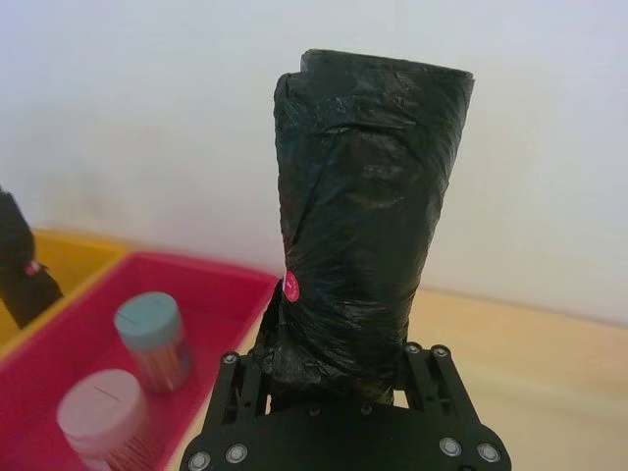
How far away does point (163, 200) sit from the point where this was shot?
about 44.6 centimeters

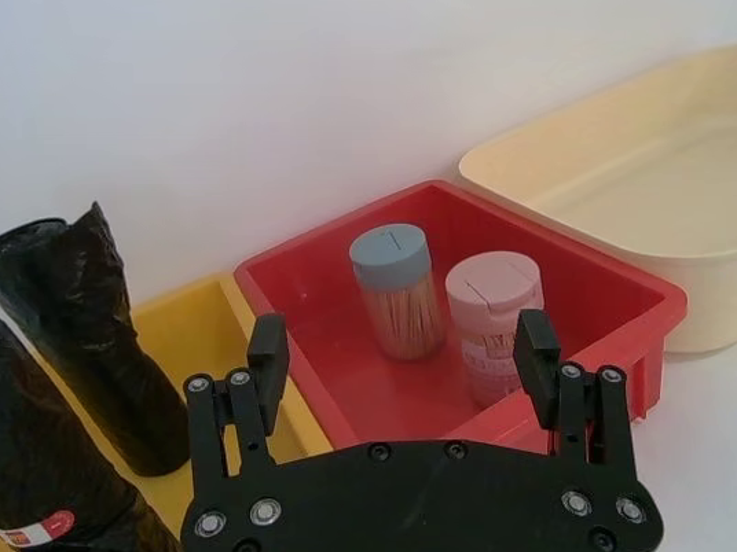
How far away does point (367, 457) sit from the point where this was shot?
about 11.6 centimeters

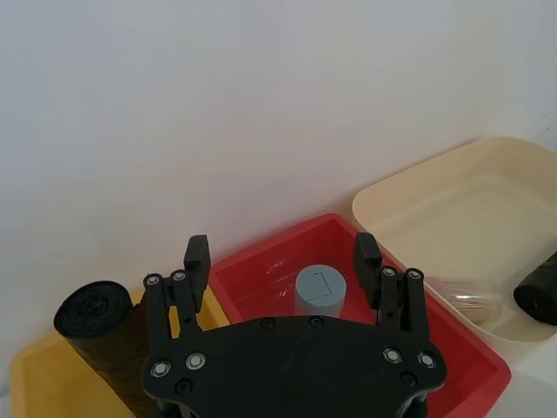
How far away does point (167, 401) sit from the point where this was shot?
about 9.4 centimeters

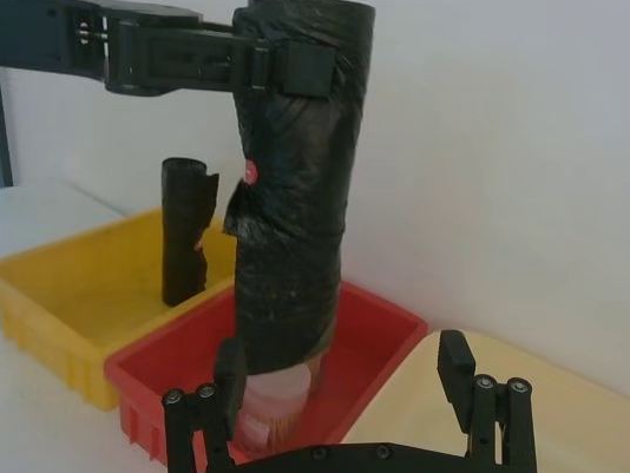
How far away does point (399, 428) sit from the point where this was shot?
about 41.0 centimeters

